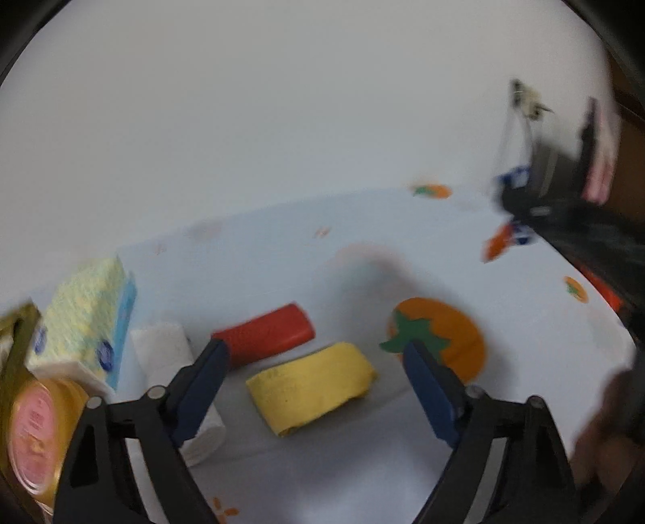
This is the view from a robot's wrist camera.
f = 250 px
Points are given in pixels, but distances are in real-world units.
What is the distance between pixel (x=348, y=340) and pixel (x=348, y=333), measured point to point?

Approximately 0.6 centimetres

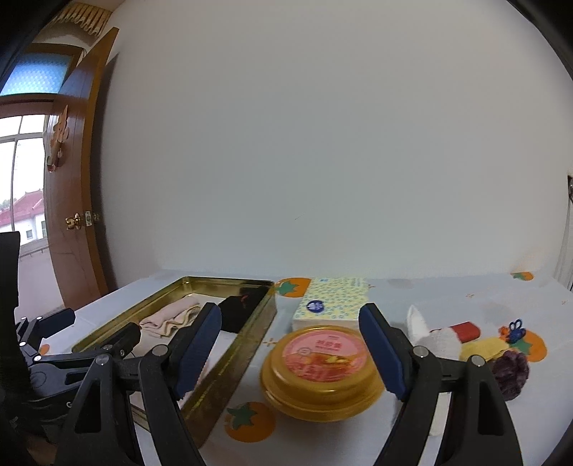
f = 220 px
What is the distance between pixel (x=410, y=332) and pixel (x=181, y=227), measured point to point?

Approximately 59.3 centimetres

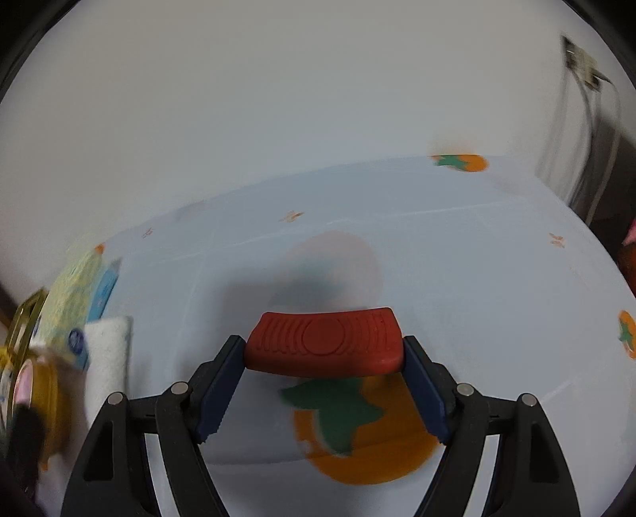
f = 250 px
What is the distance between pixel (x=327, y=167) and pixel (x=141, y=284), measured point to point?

Approximately 25.8 centimetres

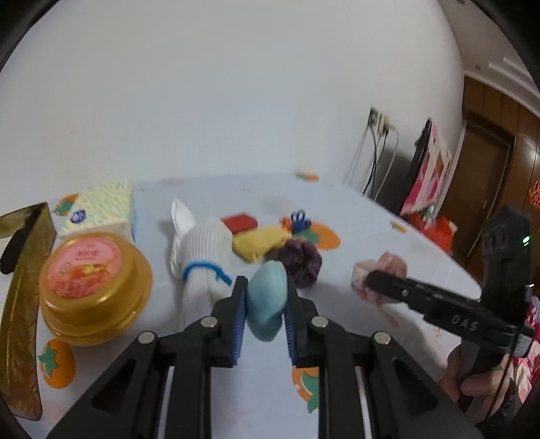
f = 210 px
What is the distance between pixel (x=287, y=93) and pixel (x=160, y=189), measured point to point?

Approximately 37.6 centimetres

